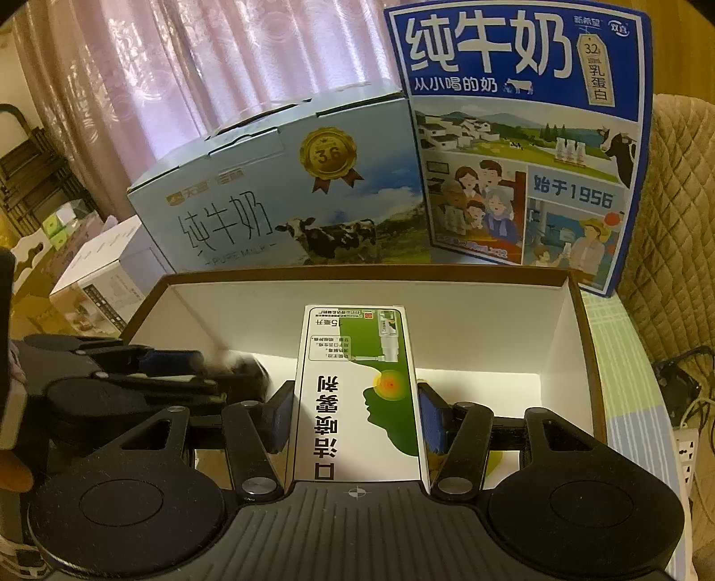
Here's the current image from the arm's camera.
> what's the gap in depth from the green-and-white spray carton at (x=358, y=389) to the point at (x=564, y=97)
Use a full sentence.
The point at (x=564, y=97) sits deeper in the scene than the green-and-white spray carton at (x=358, y=389), by 54 mm.
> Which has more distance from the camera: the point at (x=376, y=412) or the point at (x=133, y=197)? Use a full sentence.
Between the point at (x=133, y=197) and the point at (x=376, y=412), the more distant from the lens is the point at (x=133, y=197).
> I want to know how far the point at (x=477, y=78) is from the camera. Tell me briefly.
The point at (x=477, y=78) sits 214 mm from the camera.
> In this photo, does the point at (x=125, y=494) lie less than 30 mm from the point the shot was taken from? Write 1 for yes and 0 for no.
0
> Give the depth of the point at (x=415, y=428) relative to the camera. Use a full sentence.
In camera coordinates, the point at (x=415, y=428) has a depth of 116 mm.
